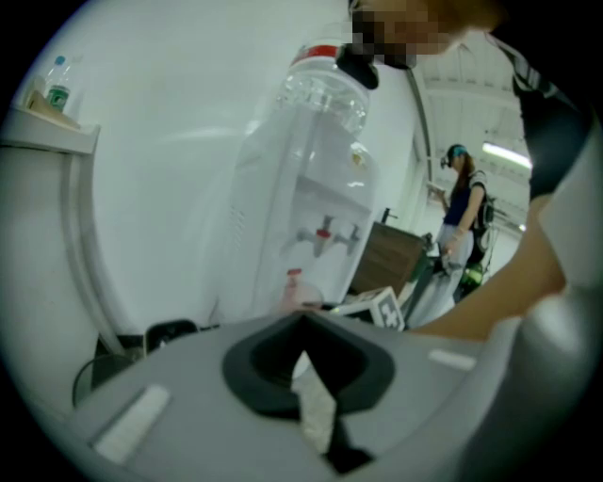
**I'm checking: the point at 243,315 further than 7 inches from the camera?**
Yes.

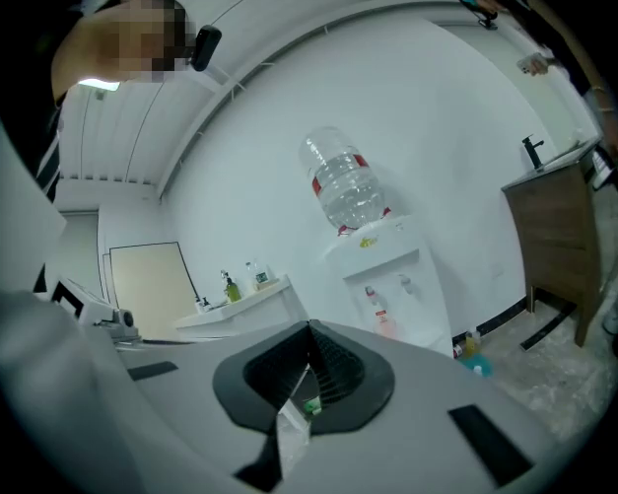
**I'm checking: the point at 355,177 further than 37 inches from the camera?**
No.

